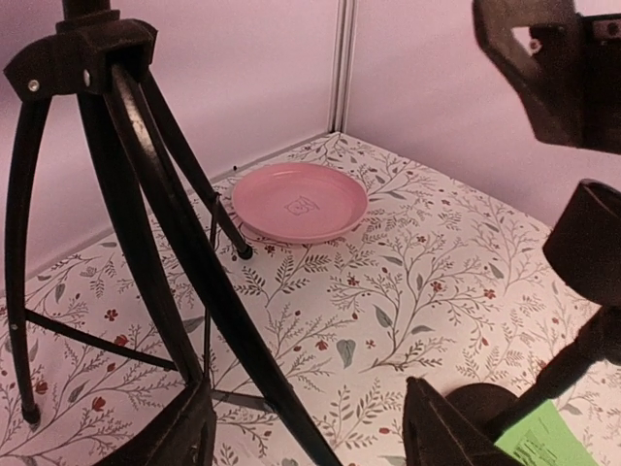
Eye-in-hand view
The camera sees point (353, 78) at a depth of 28.0 inches.
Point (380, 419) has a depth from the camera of 10.0 inches.
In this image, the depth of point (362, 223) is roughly 18.7 inches.
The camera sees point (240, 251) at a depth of 15.2 inches.
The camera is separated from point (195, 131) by 19.8 inches.
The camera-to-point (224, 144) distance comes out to 22.3 inches.
